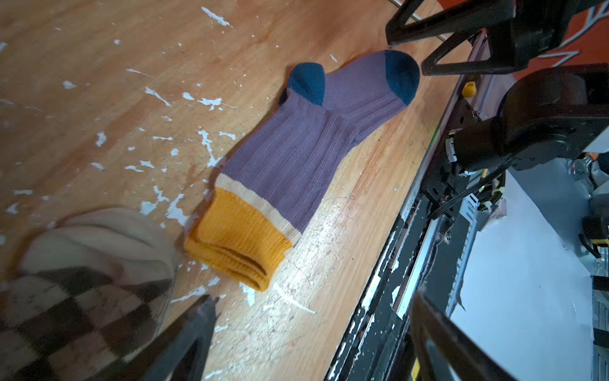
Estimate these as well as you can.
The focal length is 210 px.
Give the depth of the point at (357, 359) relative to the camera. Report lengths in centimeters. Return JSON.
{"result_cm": 21.9}
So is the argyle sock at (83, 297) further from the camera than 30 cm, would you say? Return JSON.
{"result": false}
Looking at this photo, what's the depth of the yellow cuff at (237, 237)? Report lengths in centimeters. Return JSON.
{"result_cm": 17.8}
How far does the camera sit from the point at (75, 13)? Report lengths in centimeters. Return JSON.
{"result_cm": 17.3}
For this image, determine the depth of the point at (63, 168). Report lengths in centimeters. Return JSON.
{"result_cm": 15.4}
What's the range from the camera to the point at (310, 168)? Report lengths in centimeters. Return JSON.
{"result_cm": 22.2}
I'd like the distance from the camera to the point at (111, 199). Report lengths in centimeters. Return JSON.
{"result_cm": 16.1}
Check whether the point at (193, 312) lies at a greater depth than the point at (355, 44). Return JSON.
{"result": false}
